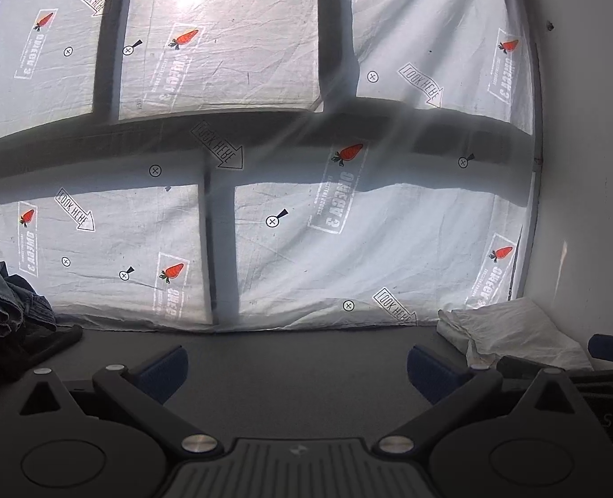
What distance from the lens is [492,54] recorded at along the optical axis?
2.163 ft

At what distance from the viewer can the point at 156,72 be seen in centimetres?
64.2

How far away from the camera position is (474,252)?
31.55 inches

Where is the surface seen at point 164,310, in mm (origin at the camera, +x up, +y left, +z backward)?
(-154, 364, -788)

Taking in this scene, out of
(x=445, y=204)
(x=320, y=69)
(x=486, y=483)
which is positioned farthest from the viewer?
(x=445, y=204)

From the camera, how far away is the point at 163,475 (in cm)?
4.6

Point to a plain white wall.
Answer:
[598,167]

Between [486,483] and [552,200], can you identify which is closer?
[486,483]

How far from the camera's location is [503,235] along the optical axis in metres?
0.78

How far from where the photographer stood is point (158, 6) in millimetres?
596

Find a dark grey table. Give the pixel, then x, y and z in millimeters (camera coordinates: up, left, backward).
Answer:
(298,358), at (-235, 17, -690)

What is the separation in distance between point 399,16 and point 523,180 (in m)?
0.52

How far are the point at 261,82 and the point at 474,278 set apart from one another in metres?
0.72

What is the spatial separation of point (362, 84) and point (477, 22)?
1.304 ft

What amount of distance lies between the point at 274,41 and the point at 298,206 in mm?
391

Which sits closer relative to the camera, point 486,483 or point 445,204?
point 486,483

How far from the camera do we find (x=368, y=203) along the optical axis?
742 mm

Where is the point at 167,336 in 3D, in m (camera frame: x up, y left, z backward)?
(-0.211, 0.338, -0.740)

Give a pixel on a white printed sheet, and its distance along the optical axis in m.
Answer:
(343, 228), 0.756 m

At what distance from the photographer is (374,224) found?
761 millimetres
